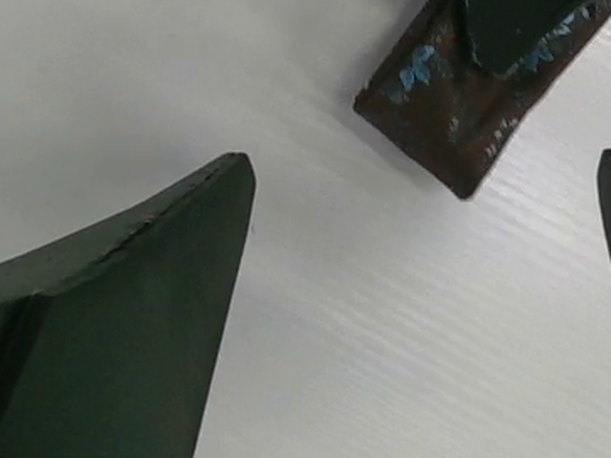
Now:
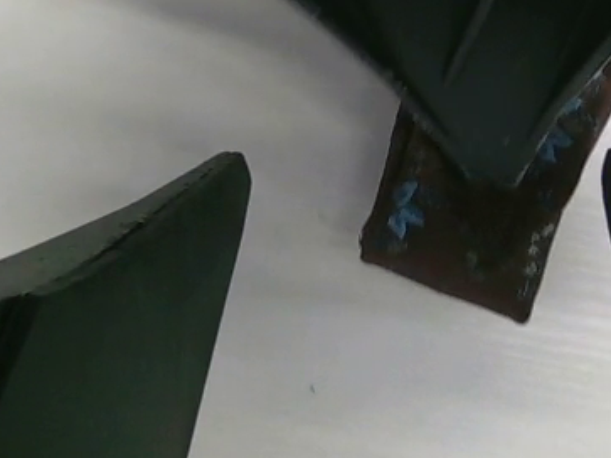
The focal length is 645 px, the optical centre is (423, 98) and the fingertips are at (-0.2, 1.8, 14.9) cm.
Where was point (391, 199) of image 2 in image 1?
[410, 55]
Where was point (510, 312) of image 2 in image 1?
[457, 187]
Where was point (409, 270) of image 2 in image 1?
[395, 123]
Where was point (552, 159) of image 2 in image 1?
[534, 69]
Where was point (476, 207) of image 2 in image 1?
[470, 84]
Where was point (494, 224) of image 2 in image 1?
[477, 103]
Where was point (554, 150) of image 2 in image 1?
[538, 62]
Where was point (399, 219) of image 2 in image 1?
[410, 74]
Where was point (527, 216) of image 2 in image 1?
[504, 103]
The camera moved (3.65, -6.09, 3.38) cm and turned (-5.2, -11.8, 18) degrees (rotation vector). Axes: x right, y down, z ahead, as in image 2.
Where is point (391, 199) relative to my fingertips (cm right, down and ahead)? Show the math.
Same point in image 1: (410, 55)
Lens distortion: small
Corrected for the turn = (410, 55) rotated by (5.2, 11.8, -18) degrees = (520, -19)
Disparity in y = -19 - 199 = -218 px
Pixels from centre = -19 - 98 = -117 px
Depth = (focal length · move down - pixels from centre · move ahead) / disparity = (645 · (-6.09) - (-117) · 3.38) / (-218) = (-3928.05 - (-395.46)) / (-218) = -3532.59 / (-218) = 16.2 cm
Right of the camera = (x - centre x) · depth / focal length = (391 - 423) · 16.2 / 645 = -0.8 cm
Down from the camera = (y - centre y) · depth / focal length = (199 - 98) · 16.2 / 645 = 2.5 cm
Offset = (right, down, depth) - fingertips = (-0.8, 2.5, 16.2) - (-0.2, 1.8, 14.9) = (-0.6, 0.7, 1.3) cm
Between the fingers? maybe
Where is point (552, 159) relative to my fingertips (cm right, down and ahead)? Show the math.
Same point in image 1: (534, 69)
Lens distortion: small
Corrected for the turn = (534, 69) rotated by (5.2, 11.8, -18) degrees = (652, -50)
Disparity in y = -50 - 159 = -209 px
Pixels from centre = -50 - 98 = -148 px
Depth = (focal length · move down - pixels from centre · move ahead) / disparity = (645 · (-6.09) - (-148) · 3.38) / (-209) = (-3928.05 - (-500.24)) / (-209) = -3427.81 / (-209) = 16.4 cm
Right of the camera = (x - centre x) · depth / focal length = (552 - 423) · 16.4 / 645 = 3.3 cm
Down from the camera = (y - centre y) · depth / focal length = (159 - 98) · 16.4 / 645 = 1.6 cm
Offset = (right, down, depth) - fingertips = (3.3, 1.6, 16.4) - (-0.2, 1.8, 14.9) = (3.5, -0.2, 1.5) cm
Between the fingers? maybe
